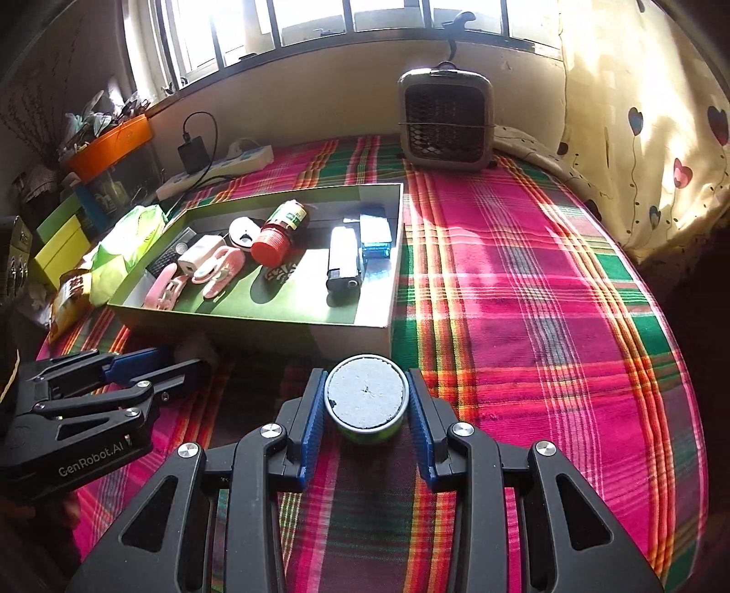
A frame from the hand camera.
the point at <587, 336> observed depth:
139 mm
the point at <181, 512> observed depth:
41 mm
the point at <333, 309> observed depth:
180 mm
the point at <215, 104> observed depth:
425 mm
